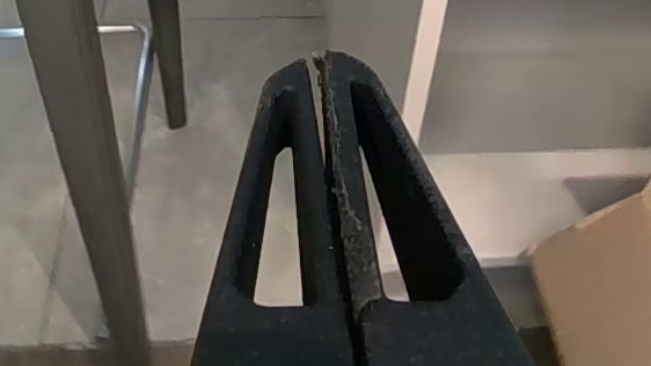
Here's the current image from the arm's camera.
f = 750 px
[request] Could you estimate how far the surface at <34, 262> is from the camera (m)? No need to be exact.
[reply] About 0.90 metres.
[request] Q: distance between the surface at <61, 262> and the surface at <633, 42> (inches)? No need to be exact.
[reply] About 32 inches.
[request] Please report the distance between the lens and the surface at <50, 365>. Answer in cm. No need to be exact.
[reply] About 81 centimetres.
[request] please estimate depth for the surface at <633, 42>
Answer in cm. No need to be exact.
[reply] About 105 centimetres.
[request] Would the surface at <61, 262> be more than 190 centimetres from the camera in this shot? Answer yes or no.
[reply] No.
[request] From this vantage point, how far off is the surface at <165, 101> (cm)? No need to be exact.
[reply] About 104 centimetres.
